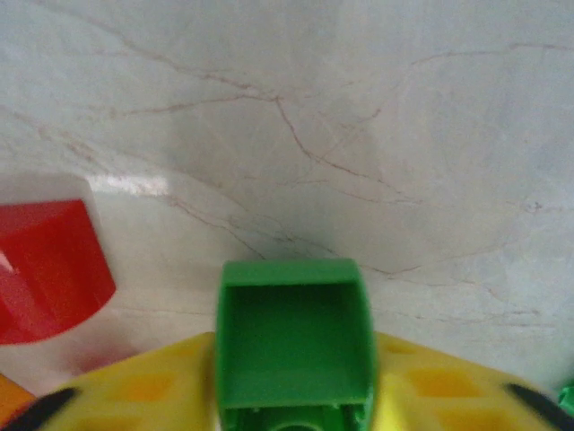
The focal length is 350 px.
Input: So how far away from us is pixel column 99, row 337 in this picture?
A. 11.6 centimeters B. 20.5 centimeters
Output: A
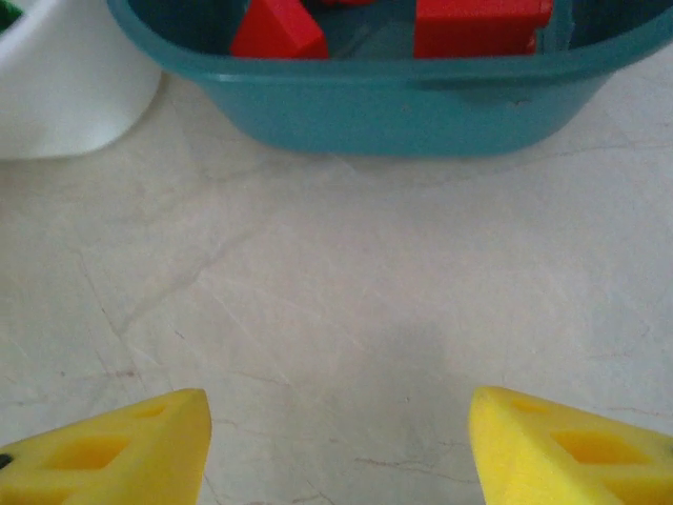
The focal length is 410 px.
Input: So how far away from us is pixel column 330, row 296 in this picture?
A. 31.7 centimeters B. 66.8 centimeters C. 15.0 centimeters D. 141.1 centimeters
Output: C
